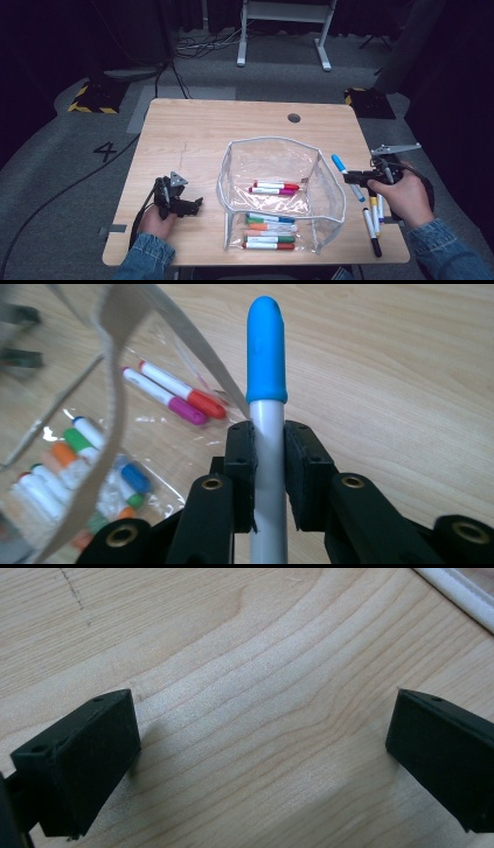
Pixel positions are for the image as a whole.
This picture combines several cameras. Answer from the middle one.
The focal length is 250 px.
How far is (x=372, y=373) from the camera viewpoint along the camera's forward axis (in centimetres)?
26.1

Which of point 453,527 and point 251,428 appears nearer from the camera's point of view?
point 453,527

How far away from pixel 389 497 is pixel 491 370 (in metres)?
0.160

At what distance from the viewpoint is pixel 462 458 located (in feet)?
0.707

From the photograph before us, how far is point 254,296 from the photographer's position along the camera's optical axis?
334mm

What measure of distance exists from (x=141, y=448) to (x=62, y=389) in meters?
0.160

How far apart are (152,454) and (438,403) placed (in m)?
0.290

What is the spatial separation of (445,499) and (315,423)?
0.123m

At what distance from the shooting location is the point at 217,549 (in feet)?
0.163

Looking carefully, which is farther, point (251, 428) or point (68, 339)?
point (68, 339)

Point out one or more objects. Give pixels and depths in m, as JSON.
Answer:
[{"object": "blue-capped white marker pen", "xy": [266, 389], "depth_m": 0.108}]

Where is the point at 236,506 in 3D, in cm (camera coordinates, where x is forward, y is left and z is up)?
(7.7, 0.3, -2.5)

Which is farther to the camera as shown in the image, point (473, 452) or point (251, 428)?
point (473, 452)

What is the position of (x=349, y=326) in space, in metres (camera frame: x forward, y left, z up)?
(0.289, -0.117, 0.111)

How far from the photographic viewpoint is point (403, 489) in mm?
215

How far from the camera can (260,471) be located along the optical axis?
99mm

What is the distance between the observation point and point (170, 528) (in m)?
0.065

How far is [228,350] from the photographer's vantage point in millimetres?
307
